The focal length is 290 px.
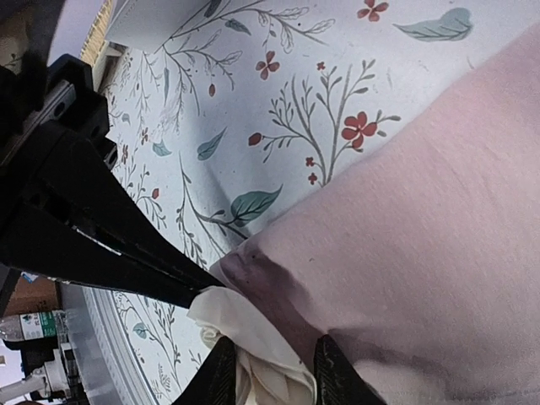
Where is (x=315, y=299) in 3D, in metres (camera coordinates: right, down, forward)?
(0.015, 0.034, 0.094)

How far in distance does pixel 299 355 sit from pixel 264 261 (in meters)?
0.039

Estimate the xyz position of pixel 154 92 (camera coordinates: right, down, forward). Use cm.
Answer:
(-9.2, -8.6, 20.5)

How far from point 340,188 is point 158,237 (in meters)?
0.062

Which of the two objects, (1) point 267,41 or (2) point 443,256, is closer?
(2) point 443,256

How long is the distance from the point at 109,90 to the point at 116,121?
74mm

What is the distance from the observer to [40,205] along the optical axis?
7.4 centimetres

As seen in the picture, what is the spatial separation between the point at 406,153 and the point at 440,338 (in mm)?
55

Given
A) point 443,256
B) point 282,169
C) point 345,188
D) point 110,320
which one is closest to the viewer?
point 443,256

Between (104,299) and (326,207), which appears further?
(104,299)

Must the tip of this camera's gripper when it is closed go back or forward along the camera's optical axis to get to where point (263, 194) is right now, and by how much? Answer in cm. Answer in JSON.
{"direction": "forward", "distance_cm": 3.0}

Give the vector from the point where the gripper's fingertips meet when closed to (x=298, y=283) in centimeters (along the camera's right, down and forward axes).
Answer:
(0.8, -2.3, 0.6)

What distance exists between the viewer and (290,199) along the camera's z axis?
0.372ft

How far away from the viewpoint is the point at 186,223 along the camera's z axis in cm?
16.2

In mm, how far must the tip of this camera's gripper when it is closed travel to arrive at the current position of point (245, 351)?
11

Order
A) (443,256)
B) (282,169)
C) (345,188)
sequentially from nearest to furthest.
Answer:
1. (443,256)
2. (345,188)
3. (282,169)

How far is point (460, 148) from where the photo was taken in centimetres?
6.6

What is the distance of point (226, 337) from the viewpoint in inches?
3.46

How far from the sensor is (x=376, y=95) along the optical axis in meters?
0.090

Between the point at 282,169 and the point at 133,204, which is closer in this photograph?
the point at 133,204

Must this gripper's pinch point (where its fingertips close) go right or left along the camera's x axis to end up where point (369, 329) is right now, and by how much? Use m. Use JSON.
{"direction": "right", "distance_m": 0.030}

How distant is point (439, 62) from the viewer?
0.244 ft

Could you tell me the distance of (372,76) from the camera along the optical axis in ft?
0.297

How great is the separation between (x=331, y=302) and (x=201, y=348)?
103 millimetres

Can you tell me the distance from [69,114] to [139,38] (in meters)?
0.148

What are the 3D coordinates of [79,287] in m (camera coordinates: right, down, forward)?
(-0.317, 0.144, 0.390)

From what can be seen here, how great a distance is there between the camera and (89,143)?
0.256 ft
